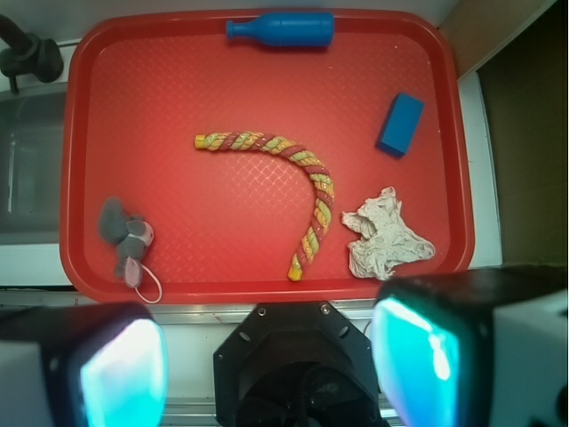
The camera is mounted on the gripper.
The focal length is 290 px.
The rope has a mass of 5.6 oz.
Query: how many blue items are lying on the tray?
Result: Two
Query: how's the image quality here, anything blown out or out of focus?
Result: The tray area is reasonably sharp, but the glowing cyan gripper fingers are blurred and blown out in places.
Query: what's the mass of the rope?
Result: The rope's mass is 5.6 oz.
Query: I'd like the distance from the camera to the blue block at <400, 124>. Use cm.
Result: around 29 centimeters
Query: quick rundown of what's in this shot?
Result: A red tray holding a blue bottle, a blue block, a twisted rope, a grey toy mouse and a crumpled off-white piece of material, with the gripper at the bottom edge.
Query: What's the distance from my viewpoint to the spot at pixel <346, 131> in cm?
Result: around 30 centimeters
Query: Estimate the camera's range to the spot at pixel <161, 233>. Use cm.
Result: around 29 centimeters
